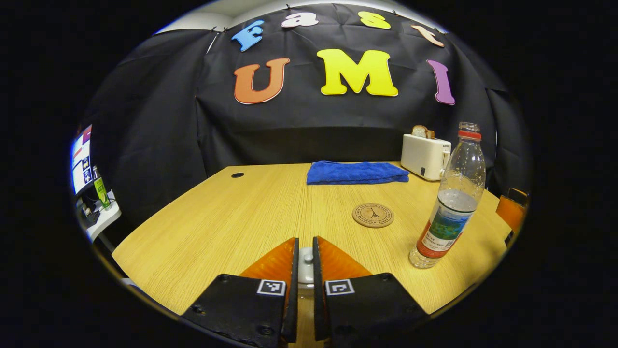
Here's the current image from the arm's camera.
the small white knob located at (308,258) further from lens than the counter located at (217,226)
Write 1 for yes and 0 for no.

0

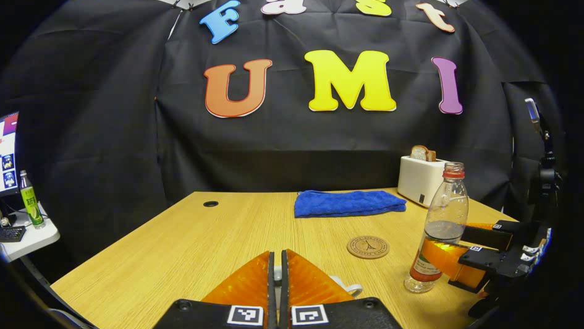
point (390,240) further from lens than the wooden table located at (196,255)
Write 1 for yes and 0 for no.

1

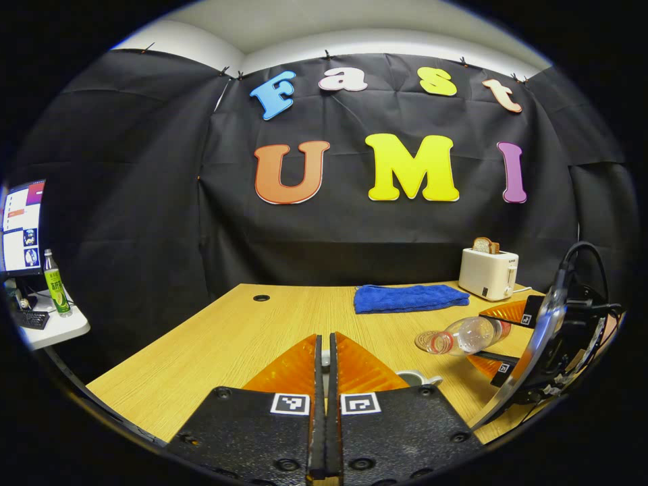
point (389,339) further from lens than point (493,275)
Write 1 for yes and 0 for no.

0

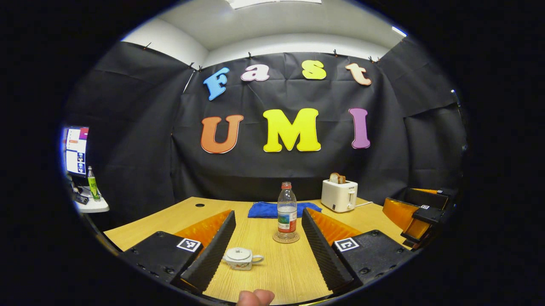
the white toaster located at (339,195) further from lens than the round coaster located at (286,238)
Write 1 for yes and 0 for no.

1

